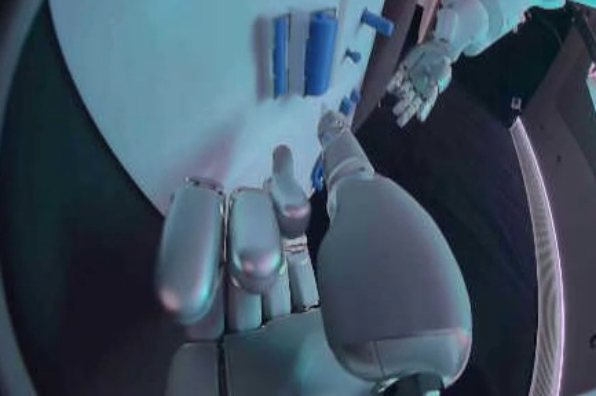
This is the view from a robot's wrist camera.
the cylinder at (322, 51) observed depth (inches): 6
